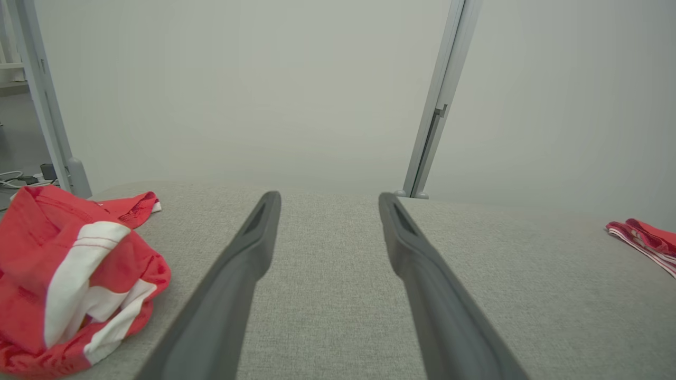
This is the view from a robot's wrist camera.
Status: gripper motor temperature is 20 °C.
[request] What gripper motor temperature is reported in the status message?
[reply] The reported gripper motor temperature is 20 °C.
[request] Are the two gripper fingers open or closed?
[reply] The two gripper fingers are open, with a clear gap between them.
[request] Out of pixel 91,111 and pixel 542,329, which is closer in? Answer in a sentence.
[reply] That would be pixel 542,329.
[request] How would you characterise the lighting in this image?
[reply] The lighting is bright, even and diffuse, without harsh shadows.
[request] What's the z-distance of the table at 554,295 from the camera, in cm? Tell me briefly.
[reply] Around 27.6 centimeters.
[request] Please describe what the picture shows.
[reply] The picture shows two grey gripper fingers over a grey textured surface, with red and white fabric on the left, more red fabric at the right edge, and pale panels with a metal frame behind.
